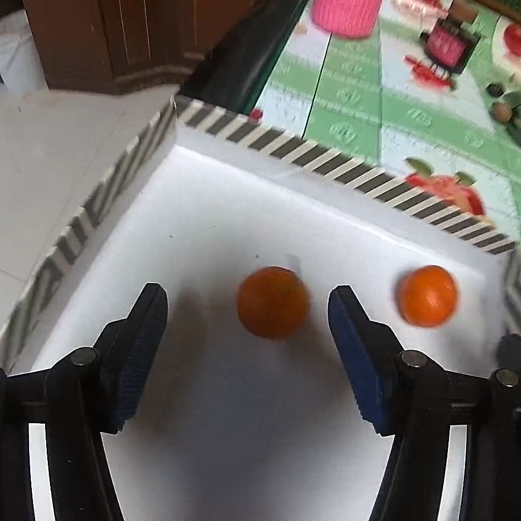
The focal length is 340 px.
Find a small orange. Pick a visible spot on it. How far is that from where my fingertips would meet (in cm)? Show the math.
Where the fingertips would meet: pixel (246, 300), depth ≈ 13.1 cm
Small orange: pixel (273, 298), depth ≈ 12.9 cm
Ahead = object depth − fingertip depth = 12.9 − 13.1 = -0.2 cm
Right of the fingertips ≈ 1.1 cm
Down from the fingertips ≈ -0.1 cm
Total distance = √(ahead² + right² + down²) = √((-0.2)² + 1.1² + (-0.1)²) = 1.1 cm
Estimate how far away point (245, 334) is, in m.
0.15
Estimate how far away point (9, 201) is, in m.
1.03
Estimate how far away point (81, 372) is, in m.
0.07
